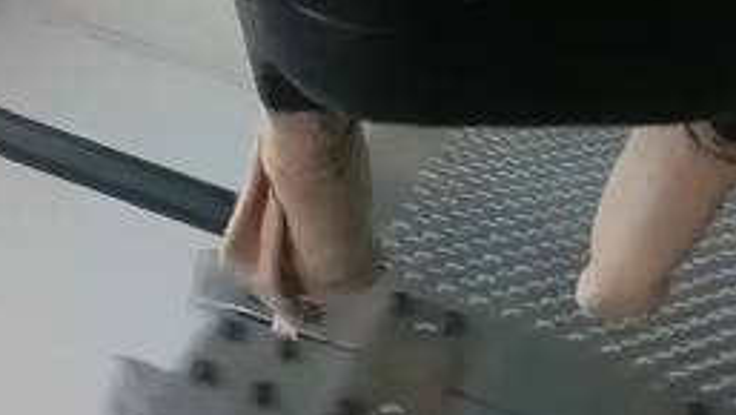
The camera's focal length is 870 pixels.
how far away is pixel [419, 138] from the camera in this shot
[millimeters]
605 millimeters

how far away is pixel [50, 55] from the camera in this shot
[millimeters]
1869 millimeters

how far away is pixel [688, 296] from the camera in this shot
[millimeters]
530 millimeters

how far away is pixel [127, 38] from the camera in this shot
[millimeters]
1942 millimeters

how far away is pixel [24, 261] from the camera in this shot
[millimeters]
1456 millimeters

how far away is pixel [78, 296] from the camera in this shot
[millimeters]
1420 millimeters

